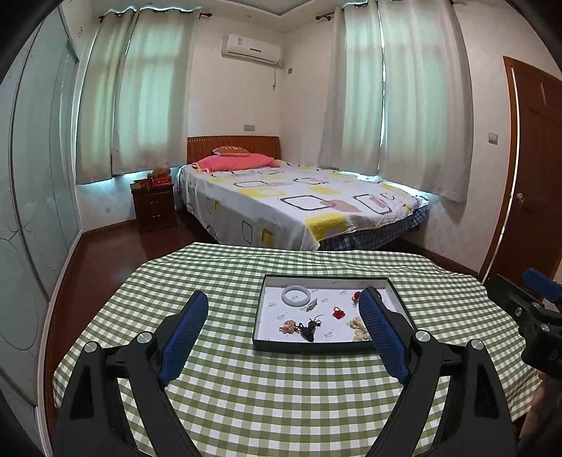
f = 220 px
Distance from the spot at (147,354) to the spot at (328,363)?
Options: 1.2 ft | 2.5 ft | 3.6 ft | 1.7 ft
1.2 ft
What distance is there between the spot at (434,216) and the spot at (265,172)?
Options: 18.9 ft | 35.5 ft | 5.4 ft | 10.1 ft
5.4 ft
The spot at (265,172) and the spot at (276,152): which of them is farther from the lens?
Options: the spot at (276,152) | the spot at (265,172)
the spot at (276,152)
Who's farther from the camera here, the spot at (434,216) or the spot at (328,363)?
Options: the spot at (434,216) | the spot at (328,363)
the spot at (434,216)
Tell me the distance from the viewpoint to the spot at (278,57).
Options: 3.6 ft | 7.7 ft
7.7 ft
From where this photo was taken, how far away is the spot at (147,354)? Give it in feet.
0.2 ft
